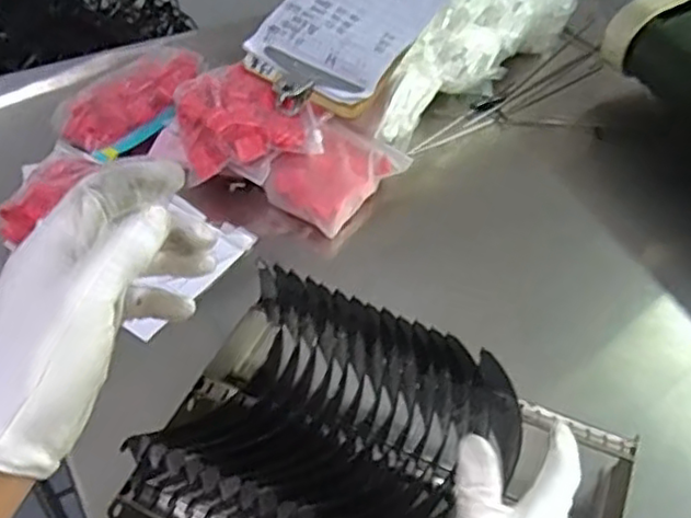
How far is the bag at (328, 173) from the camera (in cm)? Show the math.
Endpoints: (262, 186), (410, 160)
Real size ≈ 15.0 cm
Size in pixels = √((410 − 262)² + (186 − 160)²) = 150 px
Focal length ≈ 710 px
Distance from the camera = focal length × real size ÷ size in pixels = 710 × 15.0 ÷ 150 = 71.0 cm
